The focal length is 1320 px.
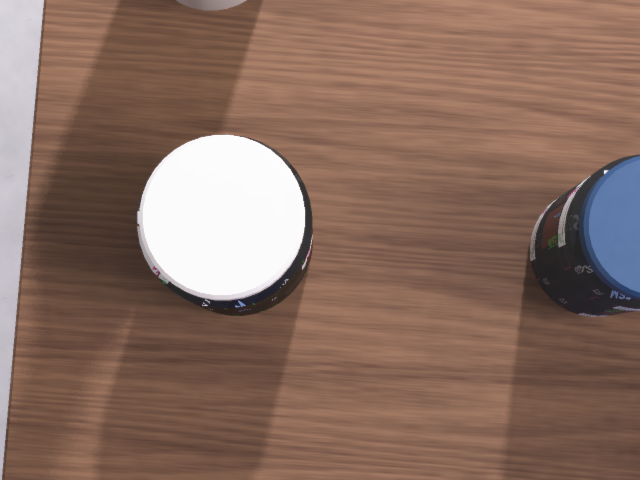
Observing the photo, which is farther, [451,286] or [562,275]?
[451,286]

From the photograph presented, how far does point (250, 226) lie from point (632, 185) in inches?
7.01

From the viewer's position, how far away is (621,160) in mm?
629

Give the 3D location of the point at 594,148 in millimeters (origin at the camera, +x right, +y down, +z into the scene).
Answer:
(157, -52, 757)

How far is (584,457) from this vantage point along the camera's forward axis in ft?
2.429

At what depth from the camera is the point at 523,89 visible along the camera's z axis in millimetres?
760

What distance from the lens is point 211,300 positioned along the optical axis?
63.6 cm

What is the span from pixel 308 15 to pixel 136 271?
177 millimetres

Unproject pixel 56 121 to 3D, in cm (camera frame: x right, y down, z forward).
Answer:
(-15.1, -6.8, 75.8)

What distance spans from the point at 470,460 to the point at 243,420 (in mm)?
129

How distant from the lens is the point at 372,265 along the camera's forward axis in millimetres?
750

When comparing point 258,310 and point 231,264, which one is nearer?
point 231,264

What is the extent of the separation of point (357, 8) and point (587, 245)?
0.758ft

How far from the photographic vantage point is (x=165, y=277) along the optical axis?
62.2cm

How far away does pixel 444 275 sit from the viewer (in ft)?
2.460

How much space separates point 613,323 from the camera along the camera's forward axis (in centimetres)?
74.7

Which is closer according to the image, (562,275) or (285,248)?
(285,248)
